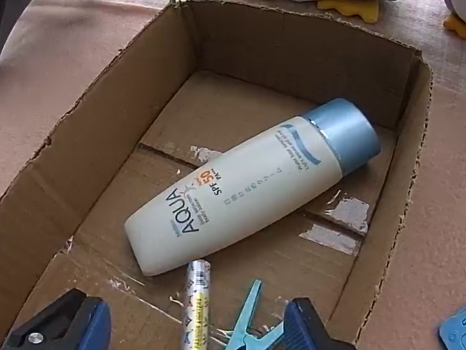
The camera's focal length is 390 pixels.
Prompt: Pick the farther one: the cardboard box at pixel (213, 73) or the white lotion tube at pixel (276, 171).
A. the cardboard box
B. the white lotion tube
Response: A

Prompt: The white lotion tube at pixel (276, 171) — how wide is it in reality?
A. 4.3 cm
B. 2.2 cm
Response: A

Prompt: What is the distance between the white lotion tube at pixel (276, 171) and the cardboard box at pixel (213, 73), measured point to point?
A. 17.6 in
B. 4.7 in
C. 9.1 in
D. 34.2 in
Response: B

